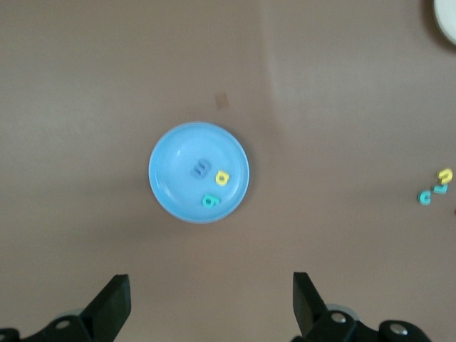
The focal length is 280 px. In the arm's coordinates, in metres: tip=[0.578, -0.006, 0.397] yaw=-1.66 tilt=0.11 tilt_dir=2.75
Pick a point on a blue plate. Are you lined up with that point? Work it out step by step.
Blue plate: at (198, 165)
Going straight down, the gripper lands at: (231, 166)
Gap right in the picture ≈ -0.066 m
Gap up in the picture ≈ 0.004 m
Picture right, in the arm's axes = (cos(yaw), sin(yaw)) = (cos(-1.66), sin(-1.66)) = (-0.089, -0.996)
Picture up, in the arm's axes = (-sin(yaw), cos(yaw)) = (0.996, -0.089)
Move = gap right × picture right + gap up × picture up = -0.066 × (-0.089, -0.996) + 0.004 × (0.996, -0.089) = (0.010, 0.065) m
New position = tip + move = (0.578, -0.006) + (0.010, 0.065) = (0.588, 0.059) m
Distance to move = √(0.010² + 0.065²) = 0.066 m
Lined up (within 0.02 m)? 0.066 ≥ 0.02, so no
